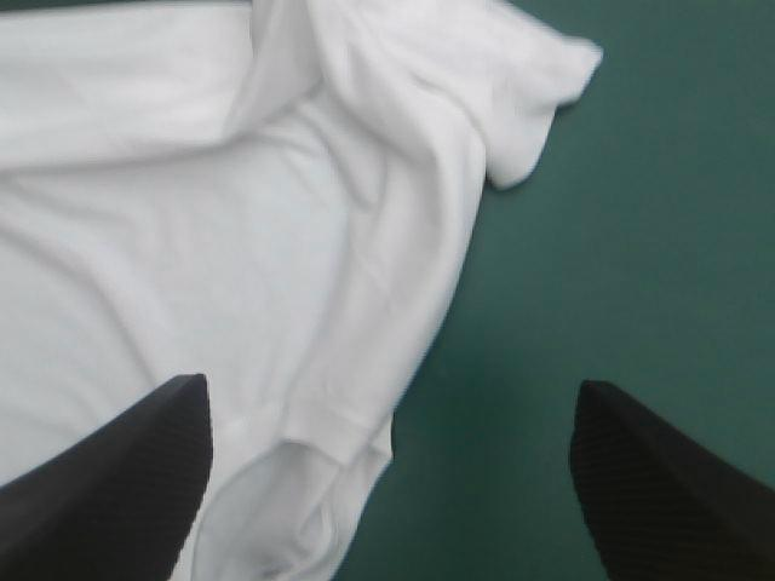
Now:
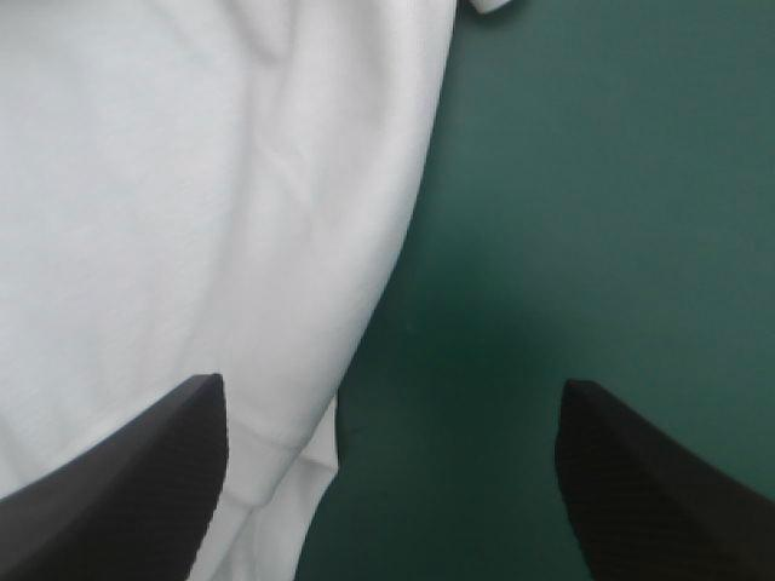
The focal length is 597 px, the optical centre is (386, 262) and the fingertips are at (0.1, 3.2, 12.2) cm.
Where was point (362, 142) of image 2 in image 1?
[423, 258]
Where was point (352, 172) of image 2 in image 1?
[416, 275]
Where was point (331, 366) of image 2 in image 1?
[398, 385]
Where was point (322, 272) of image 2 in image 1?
[394, 332]
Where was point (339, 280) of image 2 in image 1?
[405, 336]
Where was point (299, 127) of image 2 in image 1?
[383, 247]
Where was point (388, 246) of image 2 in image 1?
[438, 316]
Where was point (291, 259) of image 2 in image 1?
[373, 324]
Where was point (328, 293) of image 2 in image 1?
[398, 344]
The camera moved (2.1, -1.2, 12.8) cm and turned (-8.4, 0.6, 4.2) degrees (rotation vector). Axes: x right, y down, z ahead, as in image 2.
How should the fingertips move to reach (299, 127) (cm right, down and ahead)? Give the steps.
Match in image 1: (383, 247)
Lens distortion: small
Corrected for the turn = (383, 247) rotated by (8.4, -0.6, -4.2) degrees = (372, 159)
Shift in x = 372 - 299 = 73 px
Pixels from centre = 372 - 386 = -14 px
Depth = (focal length × move right - pixels from centre × move ahead) / shift = (597 × 2.1 - (-14) × 12.8) / 73 = (1253.7 - (-179.2)) / 73 = 1432.9 / 73 = 19.6 cm
Right of the camera = (x - centre x) × depth / focal length = (299 - 386) × 19.6 / 597 = -2.9 cm
Down from the camera = (y - centre y) × depth / focal length = (127 - 262) × 19.6 / 597 = -4.4 cm
From the fingertips = (right, down, depth) - fingertips = (-2.9, -4.4, 19.6) - (0.1, 3.2, 12.2) = (-3.0, -7.6, 7.4) cm
Between the fingers? no
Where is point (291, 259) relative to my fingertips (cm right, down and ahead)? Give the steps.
Match in image 1: (373, 324)
Lens distortion: small
Corrected for the turn = (373, 324) rotated by (8.4, -0.6, -4.2) degrees = (368, 237)
Shift in x = 368 - 291 = 77 px
Pixels from centre = 368 - 386 = -18 px
Depth = (focal length × move right - pixels from centre × move ahead) / shift = (597 × 2.1 - (-18) × 12.8) / 77 = (1253.7 - (-230.4)) / 77 = 1484.1 / 77 = 19.3 cm
Right of the camera = (x - centre x) × depth / focal length = (291 - 386) × 19.3 / 597 = -3.1 cm
Down from the camera = (y - centre y) × depth / focal length = (259 - 262) × 19.3 / 597 = -0.1 cm
From the fingertips = (right, down, depth) - fingertips = (-3.1, -0.1, 19.3) - (0.1, 3.2, 12.2) = (-3.2, -3.3, 7.1) cm
Between the fingers? no
